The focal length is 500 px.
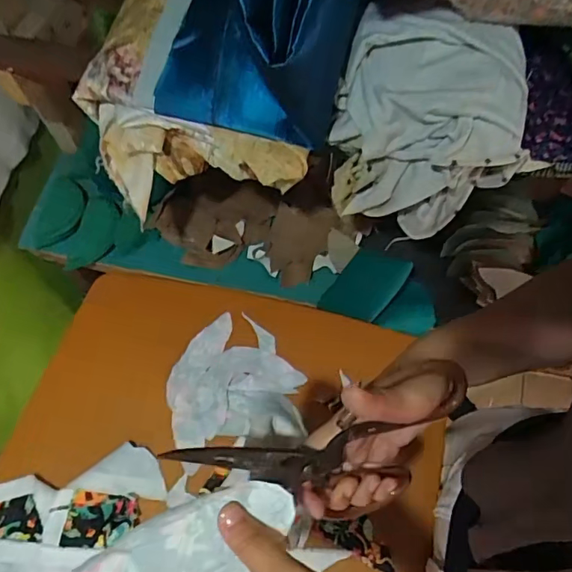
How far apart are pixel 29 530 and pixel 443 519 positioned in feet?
1.408

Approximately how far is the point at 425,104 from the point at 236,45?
197mm

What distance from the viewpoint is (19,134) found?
861 millimetres

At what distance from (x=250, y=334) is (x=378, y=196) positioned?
0.237 meters

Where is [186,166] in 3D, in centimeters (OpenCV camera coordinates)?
(-11.6, -13.8, 60.9)

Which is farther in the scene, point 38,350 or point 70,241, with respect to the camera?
point 38,350

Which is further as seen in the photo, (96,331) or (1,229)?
(1,229)

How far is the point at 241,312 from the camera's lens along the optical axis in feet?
2.095

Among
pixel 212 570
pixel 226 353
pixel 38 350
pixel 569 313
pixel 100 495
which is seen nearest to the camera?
pixel 212 570

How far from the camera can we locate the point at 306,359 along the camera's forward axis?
0.670 metres

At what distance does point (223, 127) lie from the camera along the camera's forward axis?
535 mm

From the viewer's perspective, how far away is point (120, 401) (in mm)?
639

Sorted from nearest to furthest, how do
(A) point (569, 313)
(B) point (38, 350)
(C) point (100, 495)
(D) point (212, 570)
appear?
1. (D) point (212, 570)
2. (A) point (569, 313)
3. (C) point (100, 495)
4. (B) point (38, 350)

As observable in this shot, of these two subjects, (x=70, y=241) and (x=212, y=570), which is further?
(x=70, y=241)

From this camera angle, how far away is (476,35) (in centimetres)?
48.0

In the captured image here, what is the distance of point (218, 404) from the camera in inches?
22.65

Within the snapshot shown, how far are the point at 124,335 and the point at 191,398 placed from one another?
0.433 ft

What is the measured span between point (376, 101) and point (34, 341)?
73.7 centimetres

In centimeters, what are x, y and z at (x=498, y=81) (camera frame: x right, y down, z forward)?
(19.1, -18.2, 46.8)

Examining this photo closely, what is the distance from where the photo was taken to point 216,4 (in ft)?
1.730

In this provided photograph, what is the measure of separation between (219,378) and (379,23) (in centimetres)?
39.9

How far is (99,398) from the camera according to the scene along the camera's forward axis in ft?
2.079

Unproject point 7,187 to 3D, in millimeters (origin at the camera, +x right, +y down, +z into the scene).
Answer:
(-458, -159, 863)
